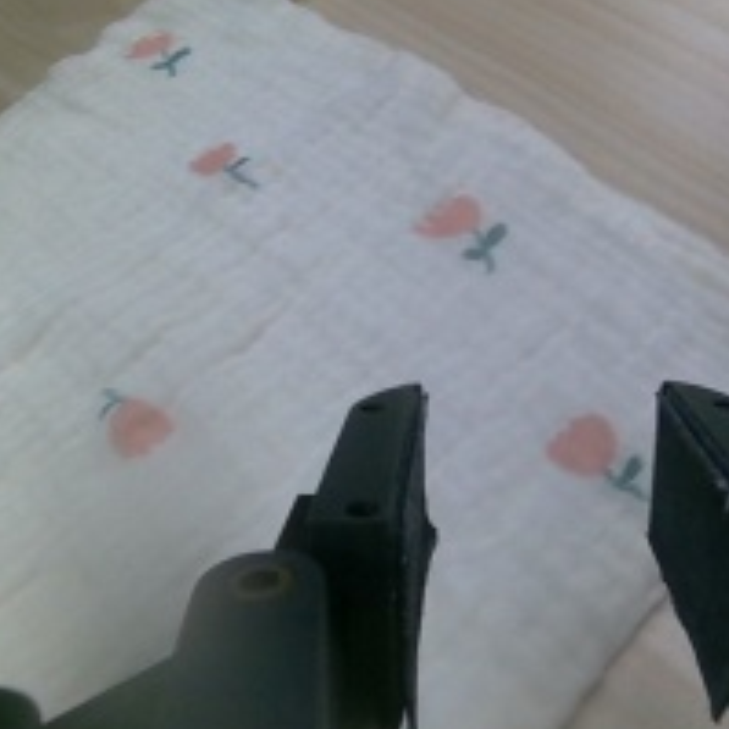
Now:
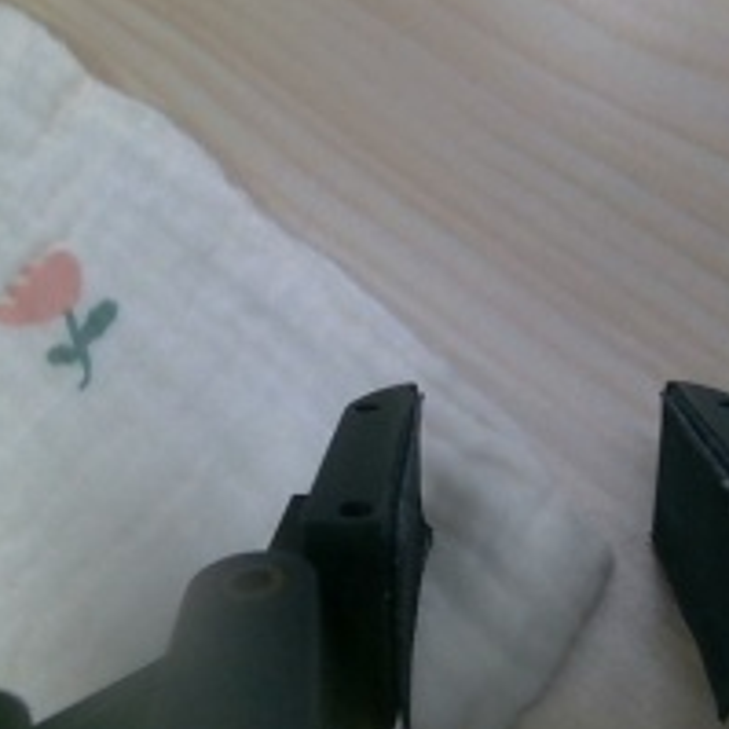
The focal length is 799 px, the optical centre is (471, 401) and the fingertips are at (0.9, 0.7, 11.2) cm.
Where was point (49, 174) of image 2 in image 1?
[448, 151]
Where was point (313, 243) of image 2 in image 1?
[634, 197]
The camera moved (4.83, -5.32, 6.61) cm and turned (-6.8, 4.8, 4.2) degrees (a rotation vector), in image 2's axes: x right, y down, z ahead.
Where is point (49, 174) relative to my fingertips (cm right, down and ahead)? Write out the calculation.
In image 1: (448, 151)
Lens distortion: small
Without the rotation = (448, 151) rotated by (6.8, -4.8, -4.2) degrees = (355, 45)
Disparity in x = 355 - 49 = 306 px
Pixels from centre = 355 - 471 = -116 px
Depth = (focal length * move right - pixels from centre * move ahead) / disparity = (799 * 4.83 - (-116) * 6.61) / 306 = (3859.17 - (-766.76)) / 306 = 4625.93 / 306 = 15.1 cm
Right of the camera = (x - centre x) * depth / focal length = (49 - 471) * 15.1 / 799 = -8.0 cm
Down from the camera = (y - centre y) * depth / focal length = (174 - 401) * 15.1 / 799 = -4.3 cm
From the fingertips = (right, down, depth) - fingertips = (-8.0, -4.3, 15.1) - (0.9, 0.7, 11.2) = (-8.9, -5.0, 3.9) cm
Between the fingers? no
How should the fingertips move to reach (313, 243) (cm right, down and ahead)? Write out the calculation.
In image 1: (634, 197)
Lens distortion: small
Without the rotation = (634, 197) rotated by (6.8, -4.8, -4.2) degrees = (551, 86)
Disparity in x = 551 - 313 = 238 px
Pixels from centre = 551 - 471 = 80 px
Depth = (focal length * move right - pixels from centre * move ahead) / disparity = (799 * 4.83 - 80 * 6.61) / 238 = (3859.17 - 528.8) / 238 = 3330.37 / 238 = 14.0 cm
Right of the camera = (x - centre x) * depth / focal length = (313 - 471) * 14.0 / 799 = -2.8 cm
Down from the camera = (y - centre y) * depth / focal length = (243 - 401) * 14.0 / 799 = -2.8 cm
From the fingertips = (right, down, depth) - fingertips = (-2.8, -2.8, 14.0) - (0.9, 0.7, 11.2) = (-3.7, -3.5, 2.8) cm
Between the fingers? no
